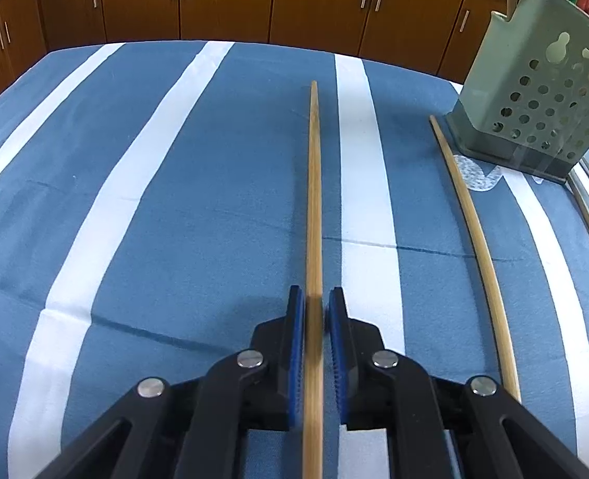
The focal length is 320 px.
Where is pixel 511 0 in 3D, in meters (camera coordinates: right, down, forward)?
(0.134, -0.148, 0.123)

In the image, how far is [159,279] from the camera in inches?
5.11

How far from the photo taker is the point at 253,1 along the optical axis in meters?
0.982

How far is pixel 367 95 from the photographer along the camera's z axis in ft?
0.788

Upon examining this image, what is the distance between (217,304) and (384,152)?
141 millimetres

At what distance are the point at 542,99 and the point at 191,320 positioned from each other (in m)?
0.255

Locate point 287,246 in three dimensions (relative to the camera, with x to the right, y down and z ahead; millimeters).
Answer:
(-3, 3, 148)

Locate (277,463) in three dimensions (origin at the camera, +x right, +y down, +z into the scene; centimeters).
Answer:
(-0.7, 8.0, 9.4)

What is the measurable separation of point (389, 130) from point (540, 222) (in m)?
0.132

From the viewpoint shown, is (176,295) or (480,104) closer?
(176,295)

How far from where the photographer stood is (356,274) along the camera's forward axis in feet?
0.469

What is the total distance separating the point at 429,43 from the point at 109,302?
1435 millimetres

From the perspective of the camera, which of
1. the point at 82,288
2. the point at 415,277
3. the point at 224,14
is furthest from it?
the point at 224,14

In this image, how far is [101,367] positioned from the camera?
0.104 meters

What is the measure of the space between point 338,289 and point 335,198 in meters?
0.065

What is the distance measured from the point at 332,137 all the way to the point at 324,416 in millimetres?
163

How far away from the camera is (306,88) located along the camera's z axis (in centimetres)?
23.4

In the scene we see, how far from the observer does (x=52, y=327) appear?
0.107 m

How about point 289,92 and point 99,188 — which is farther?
point 289,92

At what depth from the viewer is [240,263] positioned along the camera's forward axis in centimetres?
14.0

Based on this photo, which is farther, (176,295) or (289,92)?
(289,92)

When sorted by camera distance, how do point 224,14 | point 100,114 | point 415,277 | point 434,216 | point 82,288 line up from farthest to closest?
point 224,14 → point 100,114 → point 434,216 → point 415,277 → point 82,288

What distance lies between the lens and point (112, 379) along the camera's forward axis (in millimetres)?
102
